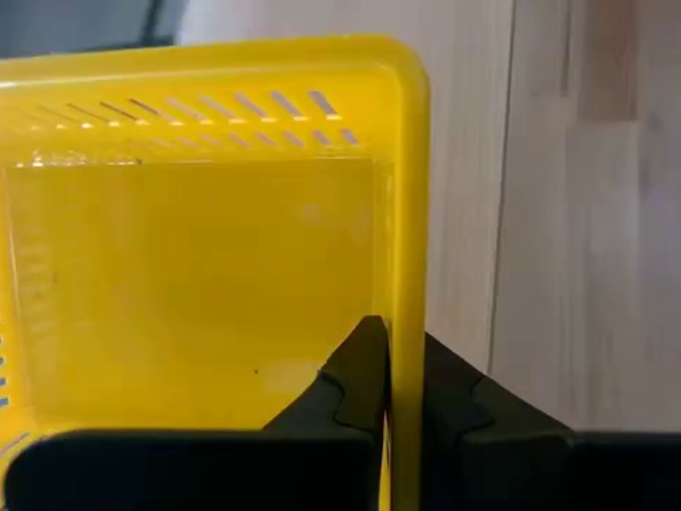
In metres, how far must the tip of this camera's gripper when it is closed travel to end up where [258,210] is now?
0.080

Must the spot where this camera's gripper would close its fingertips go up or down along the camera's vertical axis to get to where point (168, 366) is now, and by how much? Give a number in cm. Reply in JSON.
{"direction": "down", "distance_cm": 2.4}

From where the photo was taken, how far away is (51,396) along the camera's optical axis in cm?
19.3

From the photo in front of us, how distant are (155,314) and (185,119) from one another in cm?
8.4

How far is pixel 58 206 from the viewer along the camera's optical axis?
185 mm

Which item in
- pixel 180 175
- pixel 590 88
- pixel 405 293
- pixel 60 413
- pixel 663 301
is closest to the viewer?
pixel 405 293

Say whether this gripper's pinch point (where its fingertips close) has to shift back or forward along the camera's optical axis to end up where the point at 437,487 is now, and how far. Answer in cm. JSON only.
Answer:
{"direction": "back", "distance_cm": 4.0}

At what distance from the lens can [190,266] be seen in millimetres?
175

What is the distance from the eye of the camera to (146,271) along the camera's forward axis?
17.9 cm

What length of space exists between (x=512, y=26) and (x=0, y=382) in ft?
1.328

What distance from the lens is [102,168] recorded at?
179mm

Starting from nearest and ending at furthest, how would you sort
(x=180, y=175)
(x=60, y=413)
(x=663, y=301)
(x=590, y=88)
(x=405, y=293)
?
(x=405, y=293) → (x=180, y=175) → (x=60, y=413) → (x=663, y=301) → (x=590, y=88)

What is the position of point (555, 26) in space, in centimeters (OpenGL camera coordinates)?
(16.6, 17.7, -35.0)

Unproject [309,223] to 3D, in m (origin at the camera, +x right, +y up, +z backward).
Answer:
(-0.011, 0.011, -0.164)

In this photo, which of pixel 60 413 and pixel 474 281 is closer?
pixel 60 413

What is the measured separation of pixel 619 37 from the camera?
12.93 inches

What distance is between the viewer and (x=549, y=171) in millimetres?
323

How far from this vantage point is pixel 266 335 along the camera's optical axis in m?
0.171

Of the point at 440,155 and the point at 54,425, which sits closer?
the point at 54,425

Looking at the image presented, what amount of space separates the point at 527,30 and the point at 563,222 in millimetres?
162

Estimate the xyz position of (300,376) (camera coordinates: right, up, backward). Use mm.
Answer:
(-15, -45, -170)

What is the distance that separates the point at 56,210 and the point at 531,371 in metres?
0.278

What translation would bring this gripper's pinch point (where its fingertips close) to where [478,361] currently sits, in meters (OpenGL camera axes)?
(0.081, -0.052, -0.201)

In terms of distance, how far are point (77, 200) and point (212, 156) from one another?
0.201 ft

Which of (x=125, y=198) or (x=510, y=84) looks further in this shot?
(x=510, y=84)

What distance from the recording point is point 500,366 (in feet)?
0.996

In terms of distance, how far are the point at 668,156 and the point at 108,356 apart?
13.59 inches
